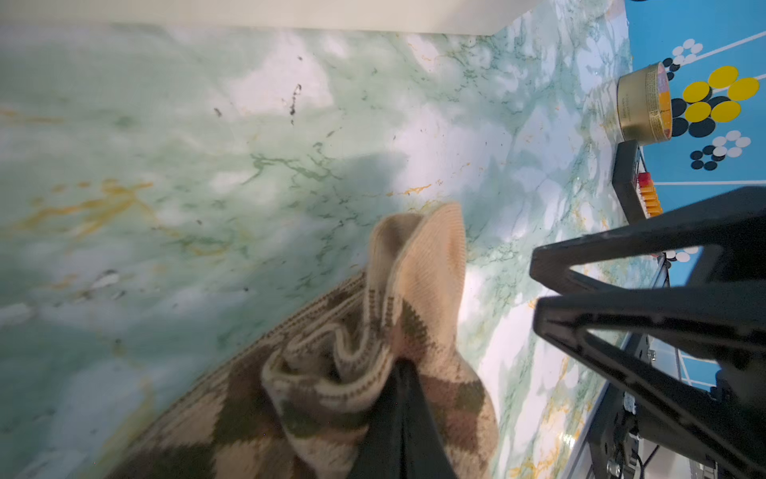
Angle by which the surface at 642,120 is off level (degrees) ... 90 degrees
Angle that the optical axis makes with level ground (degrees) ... 56 degrees
